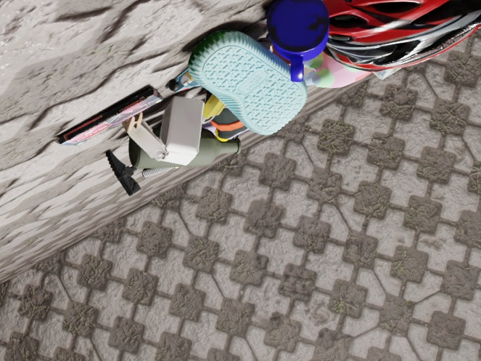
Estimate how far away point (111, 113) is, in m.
0.95
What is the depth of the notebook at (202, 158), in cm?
141.5
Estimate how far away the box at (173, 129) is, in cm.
110.7
